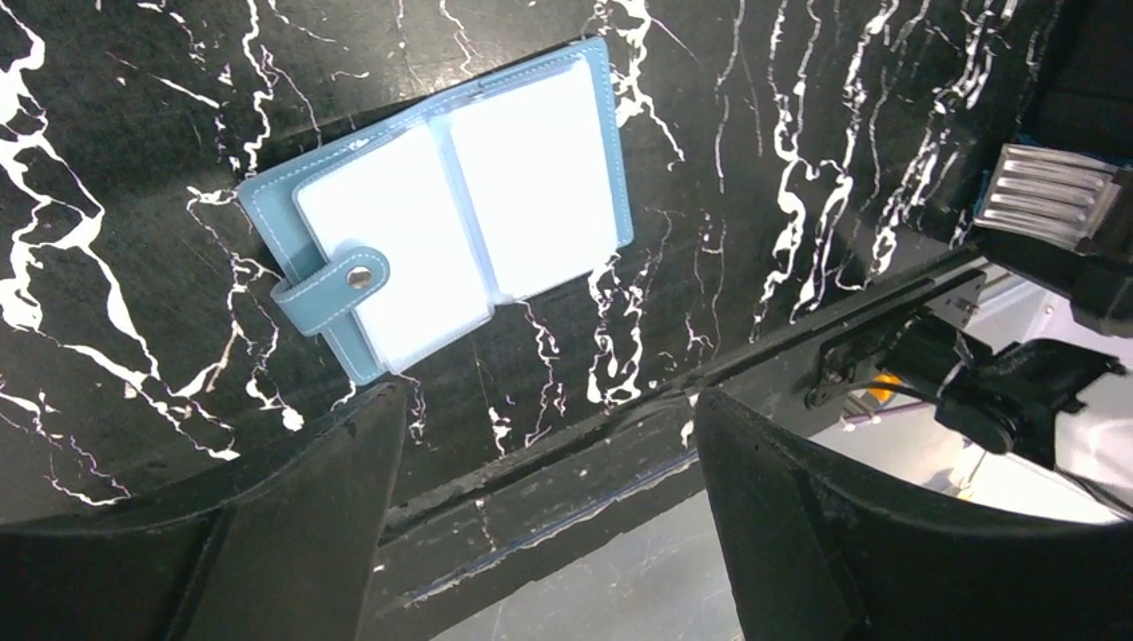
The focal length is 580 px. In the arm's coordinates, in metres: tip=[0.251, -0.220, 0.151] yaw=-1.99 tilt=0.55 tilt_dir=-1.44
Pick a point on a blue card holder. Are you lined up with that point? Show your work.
Blue card holder: pixel (442, 214)
Where the gripper would land: (415, 223)
Offset right in the picture ≈ 0.012 m
Offset up in the picture ≈ 0.001 m
Picture right, in the arm's axes = (cos(yaw), sin(yaw)) = (cos(-1.99), sin(-1.99)) = (-0.407, -0.913)
Picture up, in the arm's axes = (-sin(yaw), cos(yaw)) = (0.913, -0.407)
Move = offset right × picture right + offset up × picture up = 0.012 × (-0.407, -0.913) + 0.001 × (0.913, -0.407) = (-0.004, -0.011) m
Target = tip + move = (0.251, -0.220) + (-0.004, -0.011) = (0.247, -0.231) m
Distance to move = √((-0.004)² + (-0.011)²) = 0.012 m
Lined up (within 0.02 m)? 0.012 < 0.02, so yes
